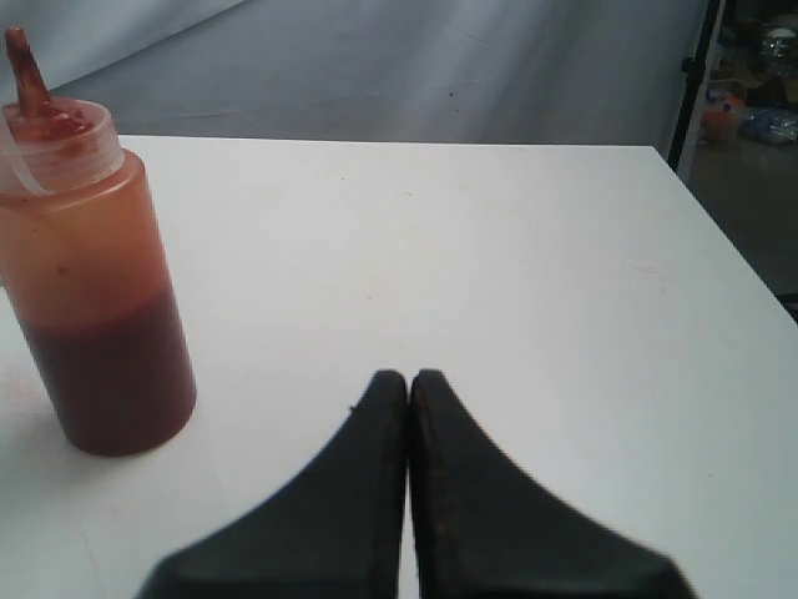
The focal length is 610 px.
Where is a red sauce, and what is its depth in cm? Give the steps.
Position in the image: (114, 374)
Opposite edges: (33, 56), (126, 455)
Span in pixels = √((126 - 33)² + (455 - 56)²) = 410 px
Actual span ≈ 21.1 cm
Depth = focal length · actual span / span in pixels = 610 · 21.1 / 410 = 31.4 cm
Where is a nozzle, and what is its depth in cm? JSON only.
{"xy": [19, 56], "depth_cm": 24.4}
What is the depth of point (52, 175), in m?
0.244
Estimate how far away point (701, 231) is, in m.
0.583
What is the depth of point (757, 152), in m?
3.365
